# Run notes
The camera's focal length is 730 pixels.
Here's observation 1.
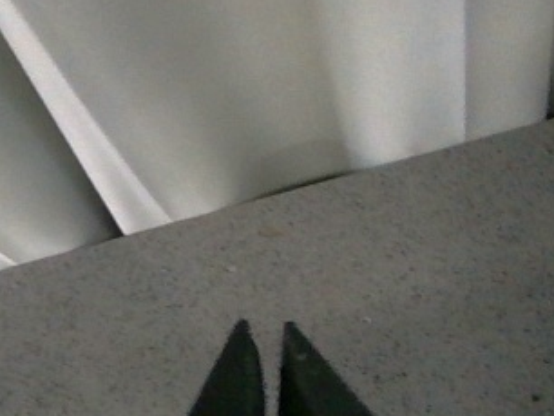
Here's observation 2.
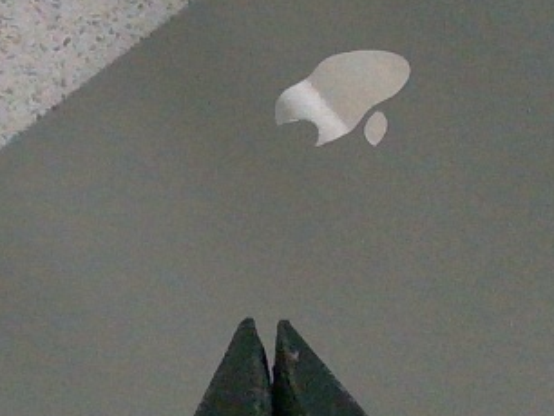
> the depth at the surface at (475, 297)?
It's about 209 mm away.
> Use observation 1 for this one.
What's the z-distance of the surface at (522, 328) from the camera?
Approximately 383 mm.
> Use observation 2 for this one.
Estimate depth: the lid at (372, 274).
The depth is 217 mm.
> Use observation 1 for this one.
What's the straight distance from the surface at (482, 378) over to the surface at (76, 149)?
Estimated: 241 mm.
